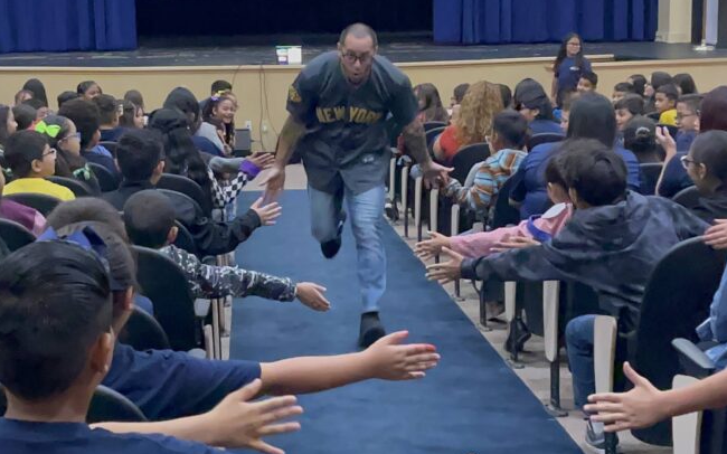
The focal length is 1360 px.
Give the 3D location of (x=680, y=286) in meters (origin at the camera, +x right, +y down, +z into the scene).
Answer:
(0.89, 0.17, 3.84)

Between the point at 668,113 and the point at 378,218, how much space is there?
2.97 meters

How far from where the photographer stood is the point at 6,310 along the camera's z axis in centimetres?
168

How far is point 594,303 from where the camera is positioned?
15.7 feet

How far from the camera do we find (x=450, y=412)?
509 centimetres

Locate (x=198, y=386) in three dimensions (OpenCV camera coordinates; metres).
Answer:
(-0.30, 0.29, 2.45)

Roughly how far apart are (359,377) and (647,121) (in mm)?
4339

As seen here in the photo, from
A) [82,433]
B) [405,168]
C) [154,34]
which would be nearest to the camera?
[82,433]

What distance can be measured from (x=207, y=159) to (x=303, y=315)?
917 mm

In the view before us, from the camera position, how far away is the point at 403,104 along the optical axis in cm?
592

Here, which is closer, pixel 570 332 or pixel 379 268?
pixel 570 332

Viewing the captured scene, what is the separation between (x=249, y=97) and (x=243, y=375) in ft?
34.8

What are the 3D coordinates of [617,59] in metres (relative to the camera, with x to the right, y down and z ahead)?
(2.52, -1.66, 13.49)

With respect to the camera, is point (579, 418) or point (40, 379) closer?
point (40, 379)

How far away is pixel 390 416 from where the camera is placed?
5047mm

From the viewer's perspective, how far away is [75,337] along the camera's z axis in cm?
169

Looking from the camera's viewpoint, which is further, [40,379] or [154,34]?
[154,34]

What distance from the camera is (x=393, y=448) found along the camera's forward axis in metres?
4.67

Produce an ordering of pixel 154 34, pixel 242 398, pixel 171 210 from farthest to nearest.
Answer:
pixel 154 34, pixel 171 210, pixel 242 398

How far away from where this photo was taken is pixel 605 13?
16374 millimetres

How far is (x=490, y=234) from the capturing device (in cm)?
439

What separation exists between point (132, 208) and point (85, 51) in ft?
39.6

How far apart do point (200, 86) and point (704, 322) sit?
955 centimetres
